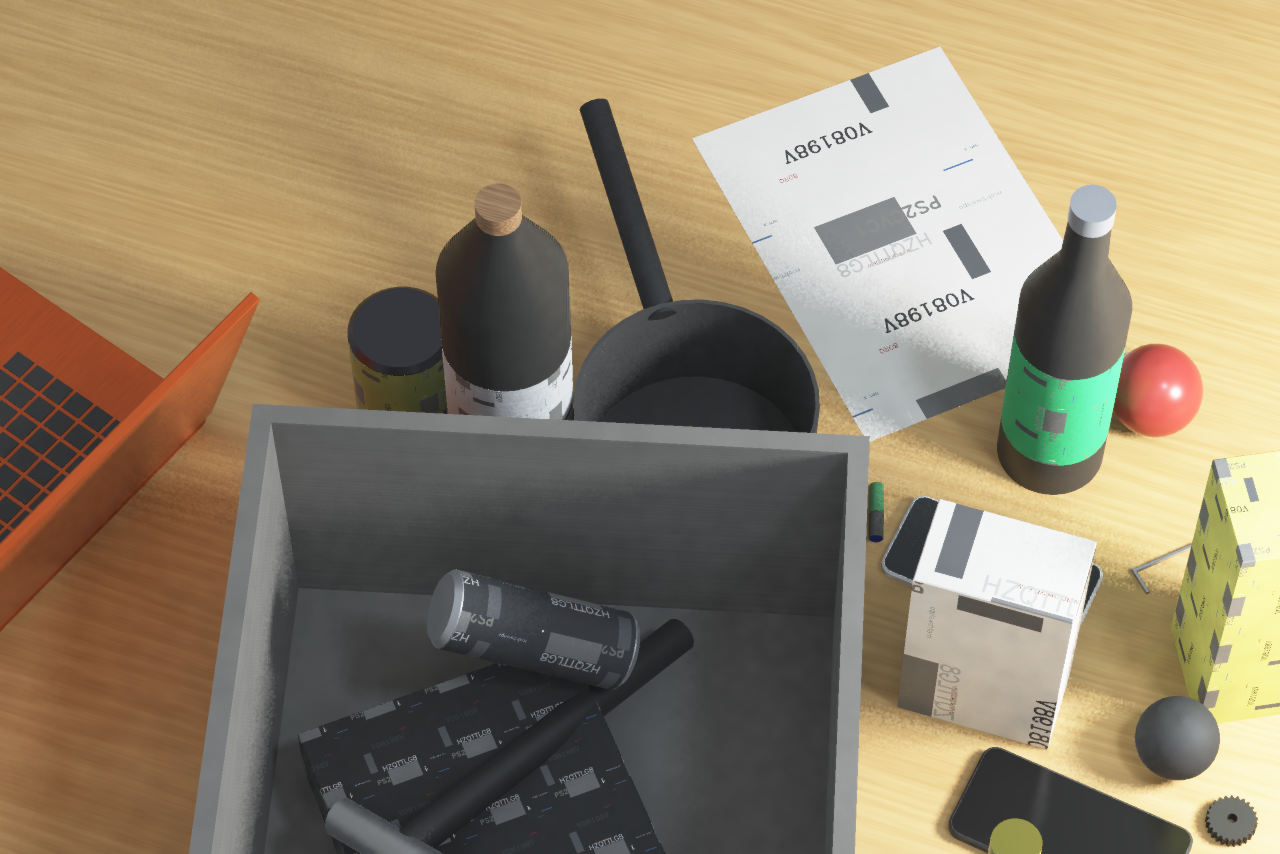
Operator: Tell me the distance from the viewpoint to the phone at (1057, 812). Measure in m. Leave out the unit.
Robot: 2.44
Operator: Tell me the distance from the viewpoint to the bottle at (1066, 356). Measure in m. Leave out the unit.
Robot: 2.43
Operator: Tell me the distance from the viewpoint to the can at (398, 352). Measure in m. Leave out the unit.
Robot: 2.51
